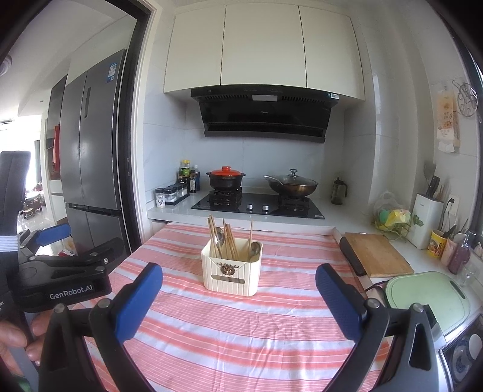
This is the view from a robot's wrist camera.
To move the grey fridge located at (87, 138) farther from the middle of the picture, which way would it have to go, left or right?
left
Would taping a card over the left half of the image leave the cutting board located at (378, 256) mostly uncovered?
yes
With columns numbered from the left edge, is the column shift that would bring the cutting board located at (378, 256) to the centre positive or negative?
negative
